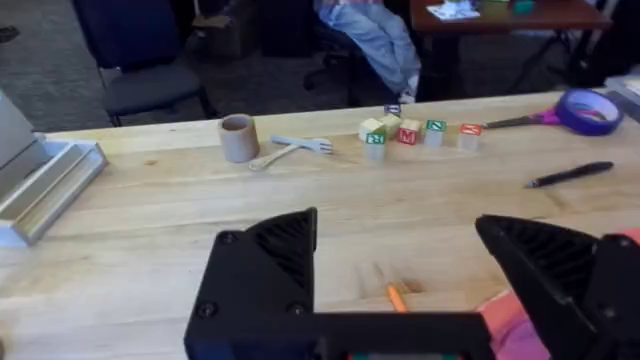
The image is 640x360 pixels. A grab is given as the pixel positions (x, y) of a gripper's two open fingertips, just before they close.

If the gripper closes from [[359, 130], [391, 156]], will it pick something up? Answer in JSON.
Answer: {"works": true}

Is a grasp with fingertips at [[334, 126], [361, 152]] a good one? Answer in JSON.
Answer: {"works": false, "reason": "finger_hits_object"}

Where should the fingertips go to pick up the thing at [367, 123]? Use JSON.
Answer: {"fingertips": [[358, 148], [387, 145]]}

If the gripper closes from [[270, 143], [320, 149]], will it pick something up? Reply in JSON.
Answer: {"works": false, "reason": "finger_hits_object"}

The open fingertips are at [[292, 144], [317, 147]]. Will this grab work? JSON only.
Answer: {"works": false, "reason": "too_narrow"}

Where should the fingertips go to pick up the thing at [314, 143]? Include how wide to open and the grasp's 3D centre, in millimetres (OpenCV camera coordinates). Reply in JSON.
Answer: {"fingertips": [[284, 141], [334, 149]], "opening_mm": 90, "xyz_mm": [-13, -65, 616]}

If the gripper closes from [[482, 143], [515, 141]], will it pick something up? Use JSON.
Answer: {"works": false, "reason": "finger_hits_object"}

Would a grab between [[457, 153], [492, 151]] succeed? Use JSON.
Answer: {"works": false, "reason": "misses"}

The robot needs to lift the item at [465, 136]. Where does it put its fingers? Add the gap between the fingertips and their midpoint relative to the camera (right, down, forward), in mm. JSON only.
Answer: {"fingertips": [[451, 137], [484, 144]], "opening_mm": 52, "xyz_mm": [246, -70, 595]}

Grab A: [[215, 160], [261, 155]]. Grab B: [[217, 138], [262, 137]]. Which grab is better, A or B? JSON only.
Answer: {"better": "B", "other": "misses"}

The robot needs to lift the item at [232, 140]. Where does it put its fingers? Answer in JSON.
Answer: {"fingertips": [[215, 143], [262, 133]]}

